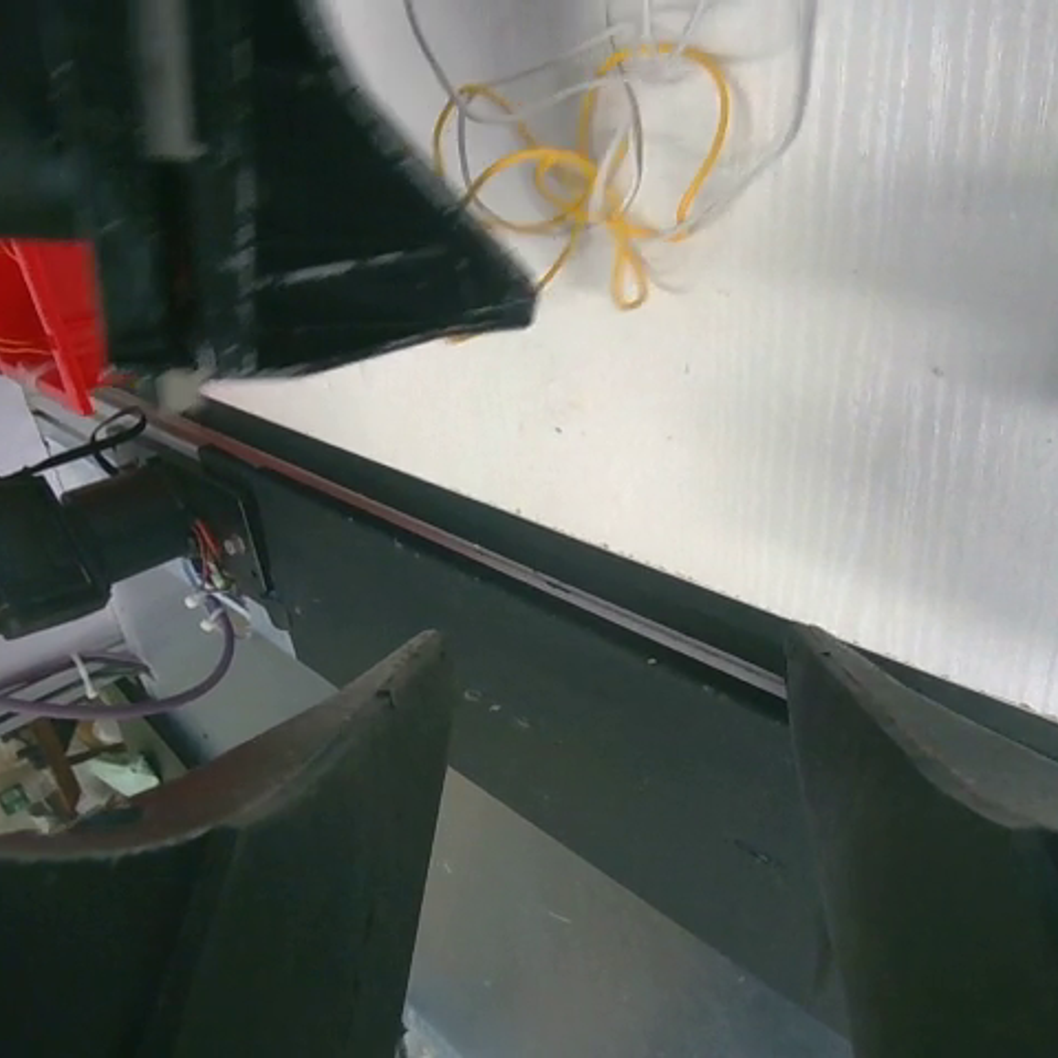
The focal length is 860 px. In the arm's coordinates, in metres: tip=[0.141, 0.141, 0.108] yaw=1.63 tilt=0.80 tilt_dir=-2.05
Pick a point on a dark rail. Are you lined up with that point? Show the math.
Dark rail: at (646, 728)
Going straight down, the gripper lands at: (888, 462)
Error right in the image ~ -0.077 m
Error up in the image ~ -0.130 m
Image right, in the arm's axes = (cos(yaw), sin(yaw)) = (cos(1.63), sin(1.63)) = (-0.059, 0.998)
Image up, in the arm's axes = (-sin(yaw), cos(yaw)) = (-0.998, -0.059)
Move = error right * image right + error up * image up = -0.077 * (-0.059, 0.998) + (-0.130) * (-0.998, -0.059) = (0.134, -0.069) m
Target = tip + move = (0.141, 0.141) + (0.134, -0.069) = (0.275, 0.072) m
Length of the move = sqrt(0.134**2 + (-0.069)**2) = 0.151 m
Lined up (within 0.02 m)? 0.151 >= 0.02, so no
